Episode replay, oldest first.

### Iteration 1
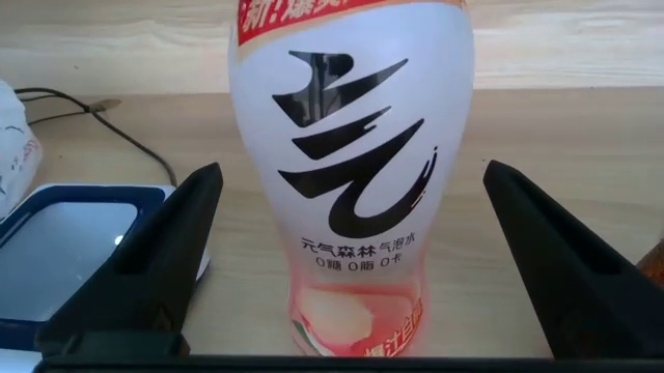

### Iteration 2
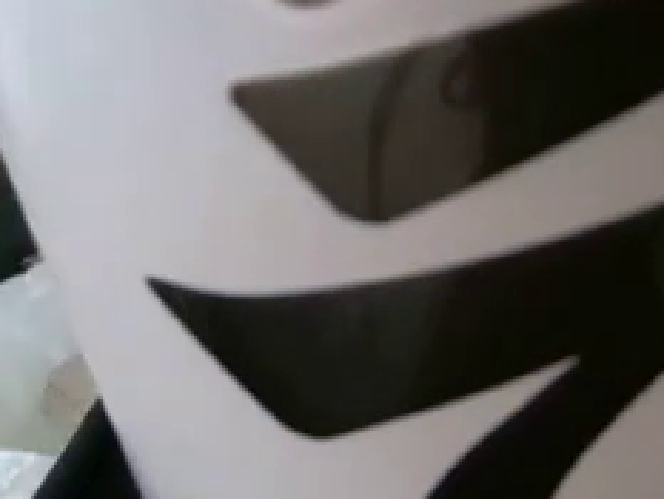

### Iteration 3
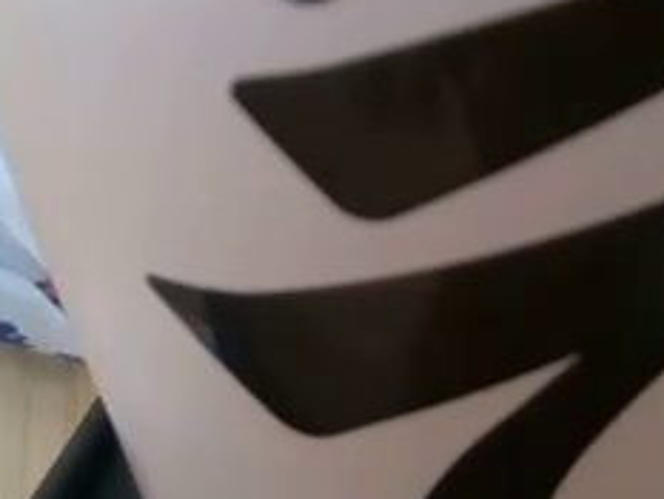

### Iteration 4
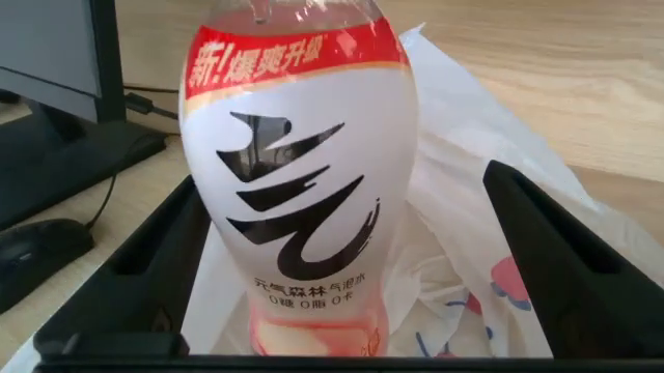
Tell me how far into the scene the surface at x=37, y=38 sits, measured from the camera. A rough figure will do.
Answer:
About 210 mm
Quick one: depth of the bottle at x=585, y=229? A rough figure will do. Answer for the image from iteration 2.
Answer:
About 47 mm
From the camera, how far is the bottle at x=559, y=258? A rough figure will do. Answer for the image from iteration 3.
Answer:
About 47 mm
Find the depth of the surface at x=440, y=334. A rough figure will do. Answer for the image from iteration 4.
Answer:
About 162 mm
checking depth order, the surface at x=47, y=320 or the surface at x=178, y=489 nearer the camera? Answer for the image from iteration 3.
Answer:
The surface at x=178, y=489
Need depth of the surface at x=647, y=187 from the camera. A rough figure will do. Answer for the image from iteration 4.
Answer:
About 252 mm
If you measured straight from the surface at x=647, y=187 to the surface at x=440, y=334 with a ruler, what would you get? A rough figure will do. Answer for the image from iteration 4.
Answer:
About 218 mm
